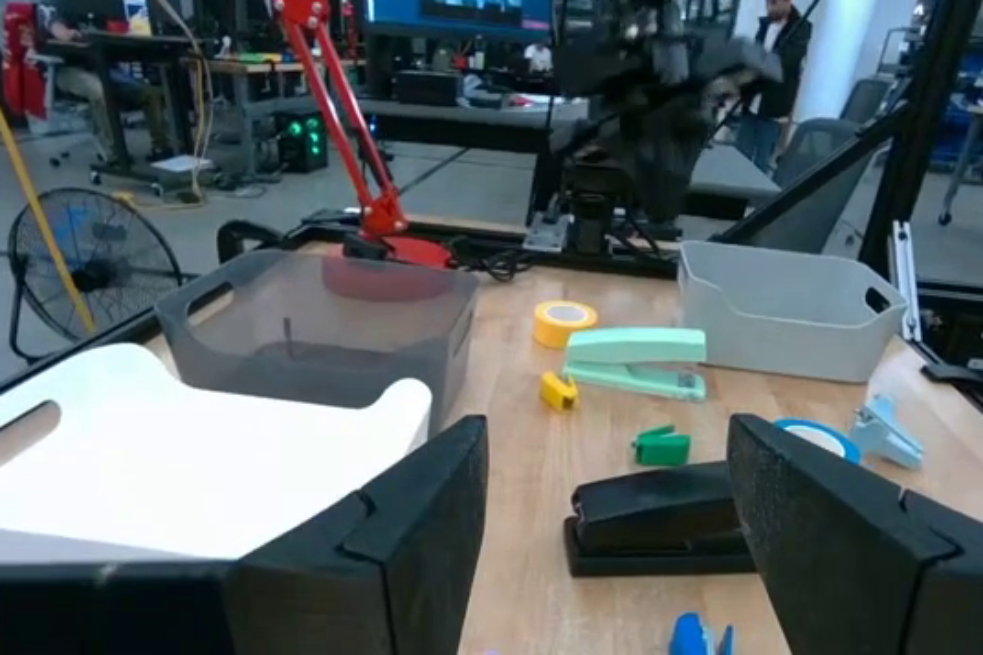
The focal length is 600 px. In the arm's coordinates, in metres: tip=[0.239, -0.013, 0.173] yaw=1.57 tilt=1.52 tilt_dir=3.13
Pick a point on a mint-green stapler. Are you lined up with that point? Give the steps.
Mint-green stapler: at (609, 353)
Spot straight below the gripper: below the image
Offset right in the image ≈ 0.050 m
Offset up in the image ≈ 0.343 m
Image right, in the arm's axes = (cos(yaw), sin(yaw)) = (cos(1.57), sin(1.57)) = (0.001, 1.000)
Image up, in the arm's axes = (-sin(yaw), cos(yaw)) = (-1.000, 0.001)
Move = offset right × image right + offset up × image up = 0.050 × (0.001, 1.000) + 0.343 × (-1.000, 0.001) = (-0.343, 0.050) m
Target = tip + move = (0.239, -0.013) + (-0.343, 0.050) = (-0.104, 0.037) m
Distance to move = √((-0.343)² + 0.050²) = 0.347 m
Lined up (within 0.02 m)? 0.347 ≥ 0.02, so no
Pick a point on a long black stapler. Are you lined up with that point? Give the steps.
Long black stapler: at (653, 523)
Spot straight below the gripper: below the image
Offset right in the image ≈ 0.056 m
Offset up in the image ≈ 0.149 m
Image right, in the arm's axes = (cos(yaw), sin(yaw)) = (cos(1.57), sin(1.57)) = (0.001, 1.000)
Image up, in the arm's axes = (-sin(yaw), cos(yaw)) = (-1.000, 0.001)
Move = offset right × image right + offset up × image up = 0.056 × (0.001, 1.000) + 0.149 × (-1.000, 0.001) = (-0.149, 0.056) m
Target = tip + move = (0.239, -0.013) + (-0.149, 0.056) = (0.090, 0.043) m
Distance to move = √((-0.149)² + 0.056²) = 0.159 m
Lined up (within 0.02 m)? 0.159 ≥ 0.02, so no
